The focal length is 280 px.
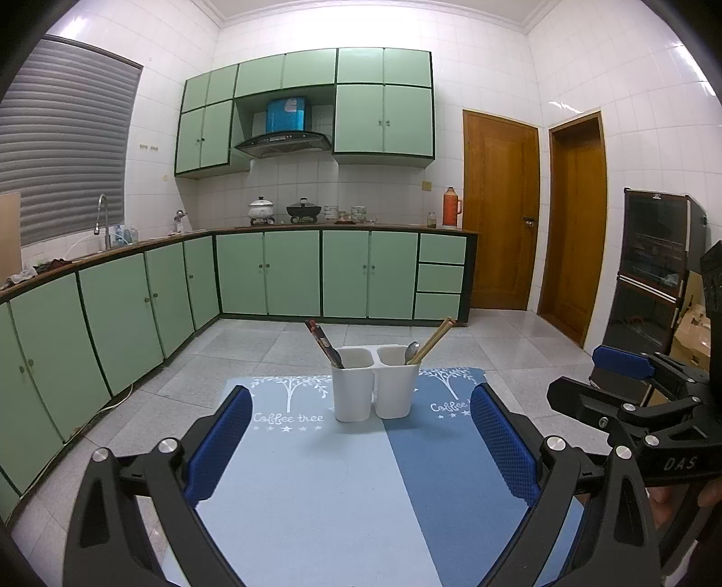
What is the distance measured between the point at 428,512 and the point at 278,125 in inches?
102.45

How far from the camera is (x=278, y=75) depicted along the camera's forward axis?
164.4cm

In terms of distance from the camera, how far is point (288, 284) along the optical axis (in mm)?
2158

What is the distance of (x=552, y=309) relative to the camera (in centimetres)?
247.7

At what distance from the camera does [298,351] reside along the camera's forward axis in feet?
5.864

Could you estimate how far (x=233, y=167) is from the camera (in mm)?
2108

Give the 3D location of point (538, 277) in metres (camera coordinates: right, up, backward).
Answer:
(1.887, 0.318, -2.487)

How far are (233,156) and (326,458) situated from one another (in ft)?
8.052

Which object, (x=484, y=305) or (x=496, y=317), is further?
(x=484, y=305)

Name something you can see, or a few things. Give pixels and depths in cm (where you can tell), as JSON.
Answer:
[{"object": "metal spoon", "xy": [412, 351], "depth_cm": 49.1}, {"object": "sink tap", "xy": [107, 239]}, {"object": "dark cabinet", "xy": [654, 270]}, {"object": "white two-compartment utensil holder", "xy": [368, 384], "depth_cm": 44.8}, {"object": "blue two-tone mat", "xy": [325, 487], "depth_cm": 33.4}]

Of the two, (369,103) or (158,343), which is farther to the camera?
(369,103)

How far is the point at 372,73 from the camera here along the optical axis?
1.633m

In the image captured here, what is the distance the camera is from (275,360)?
1.652m

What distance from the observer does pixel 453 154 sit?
2227 millimetres

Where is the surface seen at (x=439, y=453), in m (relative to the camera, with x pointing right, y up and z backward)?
(0.130, -0.240, -0.397)

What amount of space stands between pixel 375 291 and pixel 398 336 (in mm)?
396

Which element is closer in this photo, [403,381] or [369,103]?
[403,381]

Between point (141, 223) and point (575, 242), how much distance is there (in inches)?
152.94
